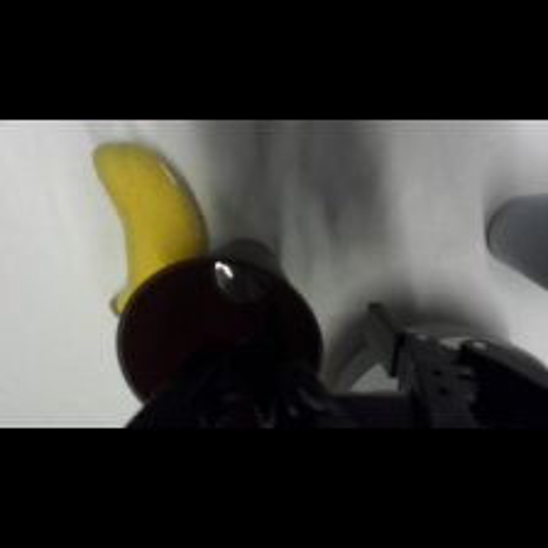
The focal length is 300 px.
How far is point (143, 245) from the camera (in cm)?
21.3
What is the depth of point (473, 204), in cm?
23.8
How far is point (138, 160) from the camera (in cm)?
20.2
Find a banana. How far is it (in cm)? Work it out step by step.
Position in the image: (165, 226)
Opposite edges: (125, 228), (202, 217)
Apparent span = √((202 - 125)² + (228 - 217)²) = 78 px
Actual span ≈ 5.5 cm
Distance = focal length × actual span / apparent span = 300 × 5.5 / 78 = 21.2 cm
